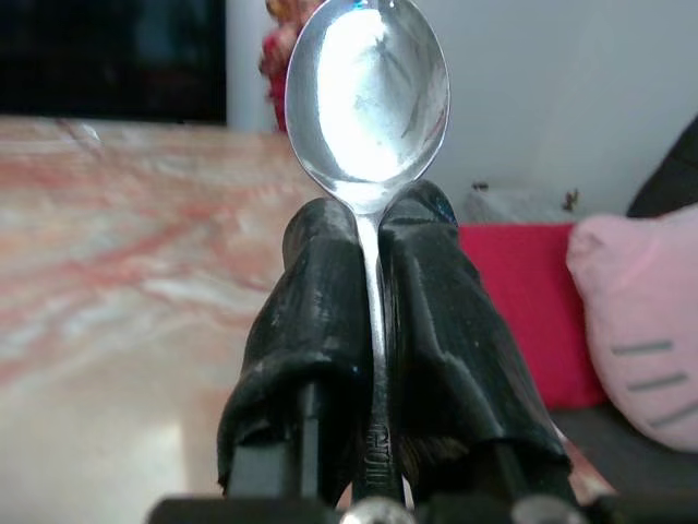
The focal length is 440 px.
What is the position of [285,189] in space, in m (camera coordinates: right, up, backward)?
(-0.085, 0.094, -0.633)

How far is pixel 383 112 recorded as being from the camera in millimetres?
110

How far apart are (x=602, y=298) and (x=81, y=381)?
0.629 m

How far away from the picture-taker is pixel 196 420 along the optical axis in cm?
26.2

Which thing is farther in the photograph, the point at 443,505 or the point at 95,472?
the point at 95,472

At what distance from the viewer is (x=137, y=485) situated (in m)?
0.224

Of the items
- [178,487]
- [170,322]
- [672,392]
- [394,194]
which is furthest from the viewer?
[672,392]

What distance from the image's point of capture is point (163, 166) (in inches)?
24.95

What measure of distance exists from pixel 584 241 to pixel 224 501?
2.343 feet

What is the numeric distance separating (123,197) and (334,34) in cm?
48.3

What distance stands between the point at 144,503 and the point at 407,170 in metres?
0.211

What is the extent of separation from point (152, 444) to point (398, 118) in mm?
227

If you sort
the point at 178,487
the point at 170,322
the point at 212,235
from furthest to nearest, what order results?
1. the point at 212,235
2. the point at 170,322
3. the point at 178,487

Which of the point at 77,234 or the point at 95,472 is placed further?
the point at 77,234

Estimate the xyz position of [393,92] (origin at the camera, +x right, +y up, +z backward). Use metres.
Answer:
(0.012, 0.040, -0.109)

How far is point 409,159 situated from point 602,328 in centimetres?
62.9

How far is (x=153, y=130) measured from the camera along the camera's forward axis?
0.819 metres

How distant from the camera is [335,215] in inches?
3.53

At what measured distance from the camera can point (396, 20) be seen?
10.8 cm

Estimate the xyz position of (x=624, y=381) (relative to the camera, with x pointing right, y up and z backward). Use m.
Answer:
(0.379, -0.171, -0.599)

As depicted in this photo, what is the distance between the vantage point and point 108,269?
1.266 feet

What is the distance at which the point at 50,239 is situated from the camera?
16.25 inches

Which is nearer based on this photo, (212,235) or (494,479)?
(494,479)
